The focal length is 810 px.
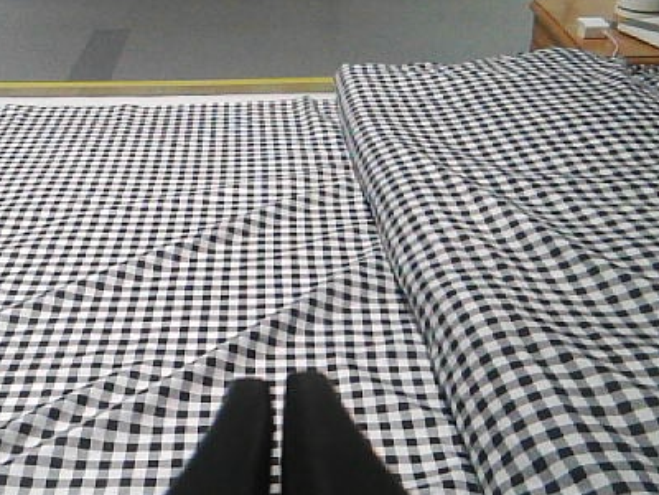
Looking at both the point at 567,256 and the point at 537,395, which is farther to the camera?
the point at 567,256

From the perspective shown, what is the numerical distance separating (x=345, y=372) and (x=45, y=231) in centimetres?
47.8

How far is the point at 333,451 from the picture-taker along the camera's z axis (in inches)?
3.69

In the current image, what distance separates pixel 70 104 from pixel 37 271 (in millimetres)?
590

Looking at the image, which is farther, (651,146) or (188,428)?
(651,146)

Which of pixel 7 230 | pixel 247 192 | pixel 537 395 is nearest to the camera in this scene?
pixel 537 395

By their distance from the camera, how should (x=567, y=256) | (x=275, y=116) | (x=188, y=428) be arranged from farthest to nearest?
(x=275, y=116), (x=567, y=256), (x=188, y=428)

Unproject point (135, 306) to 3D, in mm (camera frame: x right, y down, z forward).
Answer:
(-218, 66, 909)

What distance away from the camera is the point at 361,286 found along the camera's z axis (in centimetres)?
94.6

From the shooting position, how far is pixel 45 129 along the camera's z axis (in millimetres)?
1364

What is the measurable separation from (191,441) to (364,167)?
20.62 inches

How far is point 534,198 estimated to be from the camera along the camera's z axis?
3.221 feet

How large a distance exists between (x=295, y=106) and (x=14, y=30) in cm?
280.1

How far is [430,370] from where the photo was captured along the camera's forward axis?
0.82 meters

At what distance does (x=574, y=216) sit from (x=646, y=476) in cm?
39.7

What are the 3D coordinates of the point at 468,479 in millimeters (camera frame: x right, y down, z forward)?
(114, 192, 690)

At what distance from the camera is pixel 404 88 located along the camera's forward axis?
1332 mm

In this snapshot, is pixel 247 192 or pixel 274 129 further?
pixel 274 129

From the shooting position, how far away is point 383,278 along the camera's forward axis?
963 mm

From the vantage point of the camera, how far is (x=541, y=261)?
2.809ft

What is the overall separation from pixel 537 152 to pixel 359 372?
43.6cm

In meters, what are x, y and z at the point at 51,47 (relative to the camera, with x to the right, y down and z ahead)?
(-1.229, -0.887, 3.538)

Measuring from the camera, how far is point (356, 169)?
119.8 cm
